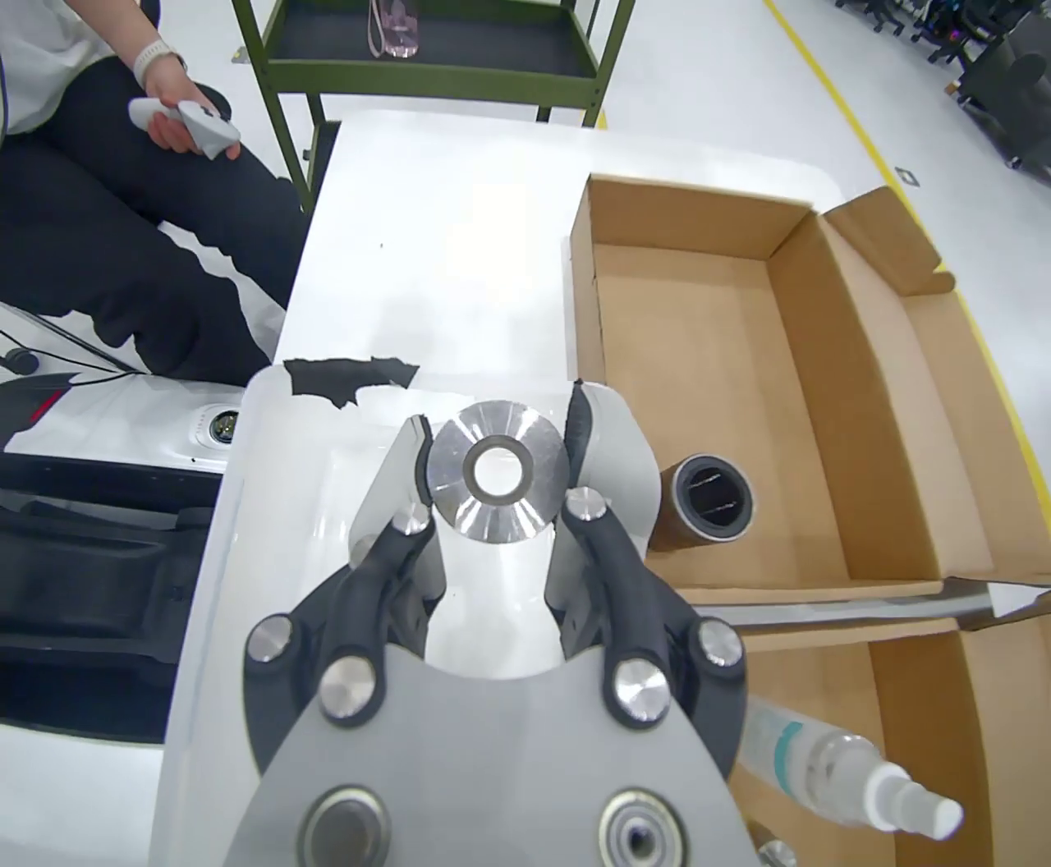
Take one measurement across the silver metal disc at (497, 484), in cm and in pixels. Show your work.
Real size ≈ 4.0 cm
Endpoints: (497, 401), (497, 543)
Apparent size = 543 − 401 = 142 px
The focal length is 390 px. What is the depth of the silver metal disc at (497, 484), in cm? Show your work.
Distance = focal length × real size / apparent size = 390 × 4.0 / 142 = 11.0 cm
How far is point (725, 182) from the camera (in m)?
0.43
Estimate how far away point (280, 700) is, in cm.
6.1
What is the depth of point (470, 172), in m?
0.40
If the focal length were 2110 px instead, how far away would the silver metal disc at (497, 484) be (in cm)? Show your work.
Distance = focal length × real size / apparent size = 2110 × 4.0 / 142 = 59.4 cm
